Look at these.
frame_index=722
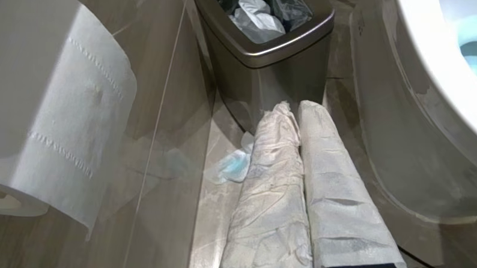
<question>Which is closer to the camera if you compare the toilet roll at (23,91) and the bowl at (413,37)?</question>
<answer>The toilet roll.</answer>
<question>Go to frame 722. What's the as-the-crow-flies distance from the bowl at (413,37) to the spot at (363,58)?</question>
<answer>About 425 millimetres.</answer>
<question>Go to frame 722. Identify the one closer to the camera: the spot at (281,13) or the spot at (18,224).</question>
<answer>The spot at (18,224).</answer>
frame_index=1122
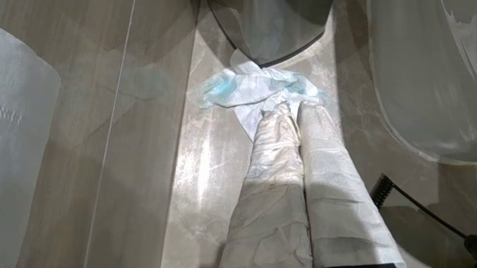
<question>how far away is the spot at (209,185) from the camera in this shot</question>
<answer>About 680 millimetres.</answer>
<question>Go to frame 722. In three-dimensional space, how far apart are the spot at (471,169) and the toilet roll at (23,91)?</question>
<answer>About 414 millimetres.</answer>
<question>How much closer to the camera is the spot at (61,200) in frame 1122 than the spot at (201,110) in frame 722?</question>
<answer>447 millimetres.</answer>
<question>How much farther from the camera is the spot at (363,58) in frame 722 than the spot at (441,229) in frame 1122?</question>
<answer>174 millimetres.</answer>
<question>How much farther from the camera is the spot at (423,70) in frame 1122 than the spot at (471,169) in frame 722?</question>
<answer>136 millimetres.</answer>
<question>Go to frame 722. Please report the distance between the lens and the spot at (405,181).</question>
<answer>About 711 millimetres.</answer>
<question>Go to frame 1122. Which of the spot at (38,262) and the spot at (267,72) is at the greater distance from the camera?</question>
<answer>The spot at (267,72).</answer>
